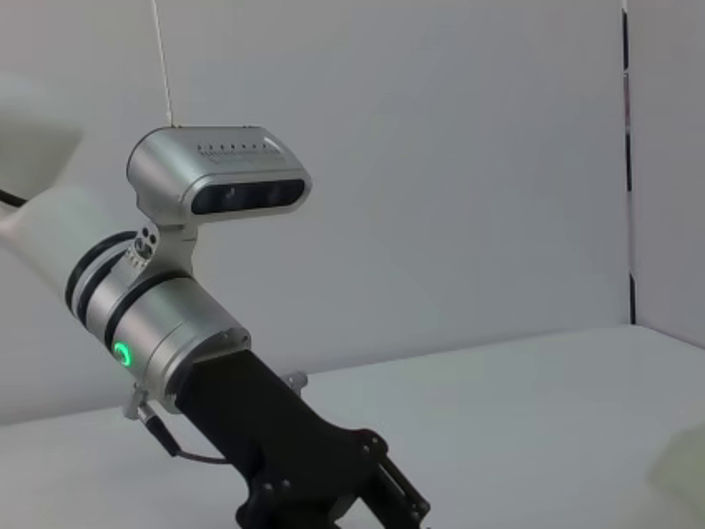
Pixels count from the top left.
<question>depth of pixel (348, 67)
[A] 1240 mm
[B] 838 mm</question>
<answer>[B] 838 mm</answer>
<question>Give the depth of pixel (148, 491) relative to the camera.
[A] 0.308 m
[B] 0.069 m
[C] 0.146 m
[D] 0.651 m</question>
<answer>[D] 0.651 m</answer>
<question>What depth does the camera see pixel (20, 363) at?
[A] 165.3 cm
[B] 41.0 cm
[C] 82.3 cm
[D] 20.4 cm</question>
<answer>[C] 82.3 cm</answer>
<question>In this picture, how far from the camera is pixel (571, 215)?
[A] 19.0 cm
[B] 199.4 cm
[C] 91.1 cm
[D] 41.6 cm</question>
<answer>[C] 91.1 cm</answer>
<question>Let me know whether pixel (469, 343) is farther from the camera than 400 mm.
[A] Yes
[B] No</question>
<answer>[A] Yes</answer>
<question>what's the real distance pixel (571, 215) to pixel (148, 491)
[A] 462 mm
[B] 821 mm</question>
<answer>[A] 462 mm</answer>
